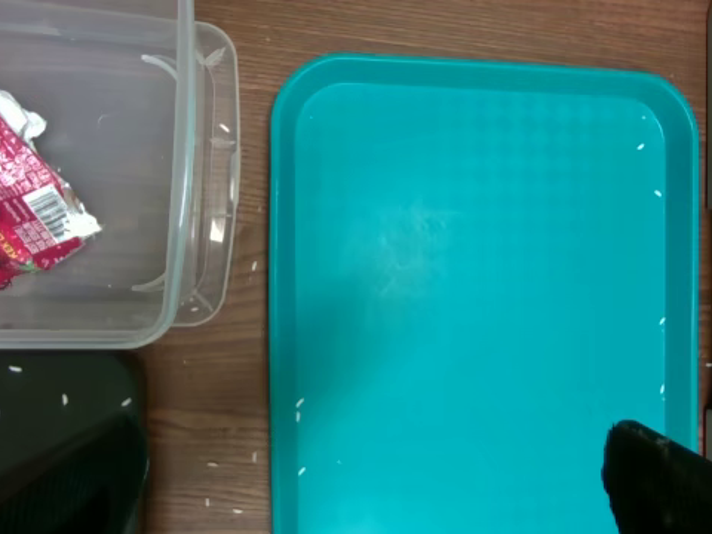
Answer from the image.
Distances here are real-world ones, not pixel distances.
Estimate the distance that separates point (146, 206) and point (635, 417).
about 0.373 metres
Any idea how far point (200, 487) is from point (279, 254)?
about 0.159 metres
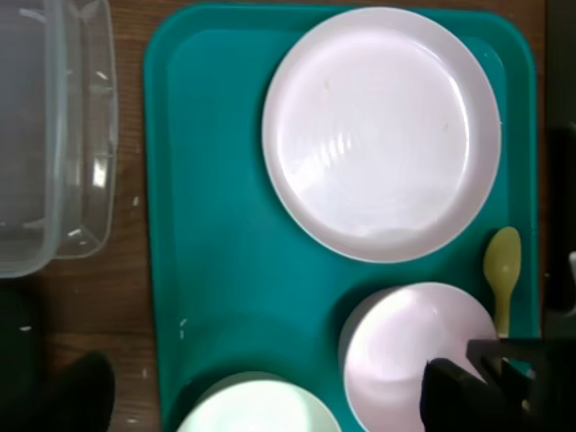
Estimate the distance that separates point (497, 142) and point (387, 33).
about 0.121 metres
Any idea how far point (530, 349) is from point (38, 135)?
about 0.347 metres
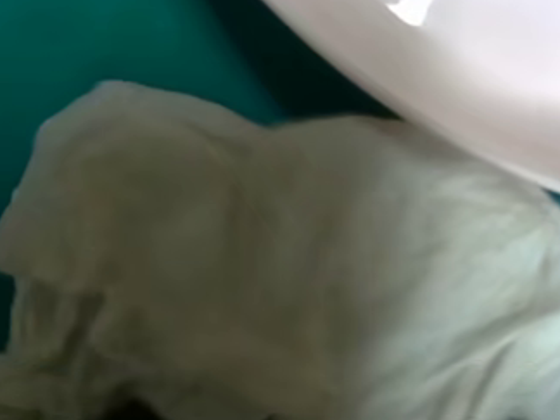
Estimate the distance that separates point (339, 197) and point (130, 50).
about 0.043 metres
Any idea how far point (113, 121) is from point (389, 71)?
about 0.039 metres
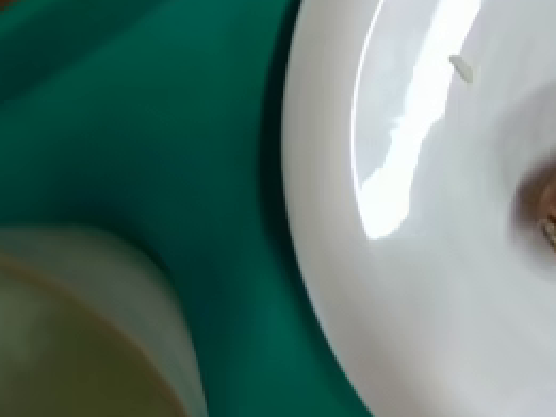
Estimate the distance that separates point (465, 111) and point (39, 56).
about 0.094 metres
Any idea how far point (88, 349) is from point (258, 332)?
about 0.039 metres
